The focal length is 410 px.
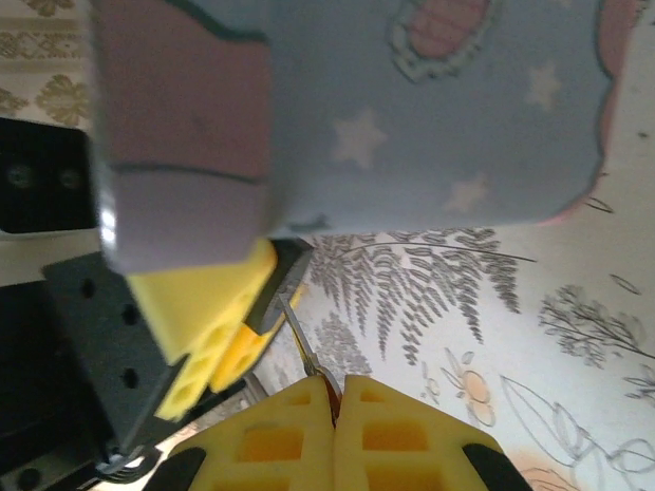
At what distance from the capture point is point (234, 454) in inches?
2.45

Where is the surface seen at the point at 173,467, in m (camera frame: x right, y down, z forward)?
(-0.022, 0.032, 0.059)

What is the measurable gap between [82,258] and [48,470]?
6.4 cm

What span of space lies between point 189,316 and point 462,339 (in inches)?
3.31

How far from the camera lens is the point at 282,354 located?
358mm

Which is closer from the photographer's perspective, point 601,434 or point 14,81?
point 601,434

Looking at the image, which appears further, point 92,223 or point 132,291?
point 92,223

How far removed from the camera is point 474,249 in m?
0.12

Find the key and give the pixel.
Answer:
(302, 352)

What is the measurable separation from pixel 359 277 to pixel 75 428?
0.12m

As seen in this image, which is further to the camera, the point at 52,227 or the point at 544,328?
the point at 52,227

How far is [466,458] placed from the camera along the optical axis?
5.9 cm

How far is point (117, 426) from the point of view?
4.43 inches

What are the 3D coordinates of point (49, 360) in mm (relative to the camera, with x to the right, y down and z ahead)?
(-87, 36, 128)

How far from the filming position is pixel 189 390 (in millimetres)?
123

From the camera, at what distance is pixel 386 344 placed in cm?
18.1

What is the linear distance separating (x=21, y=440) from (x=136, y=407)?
43mm

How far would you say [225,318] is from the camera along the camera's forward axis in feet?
0.36

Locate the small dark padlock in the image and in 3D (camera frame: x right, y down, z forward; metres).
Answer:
[284,272], at (-0.012, 0.008, 0.115)
